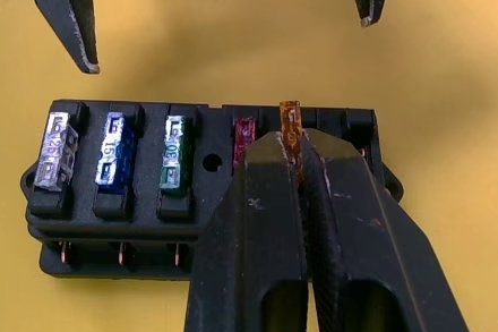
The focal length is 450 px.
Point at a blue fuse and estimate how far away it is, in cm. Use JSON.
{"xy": [118, 143], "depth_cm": 12.1}
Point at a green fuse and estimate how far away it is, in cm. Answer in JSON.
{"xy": [175, 160], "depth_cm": 12.0}
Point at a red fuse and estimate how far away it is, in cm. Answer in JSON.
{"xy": [246, 126], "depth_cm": 12.5}
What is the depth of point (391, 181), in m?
0.139
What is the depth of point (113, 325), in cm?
12.3
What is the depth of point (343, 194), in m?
0.070
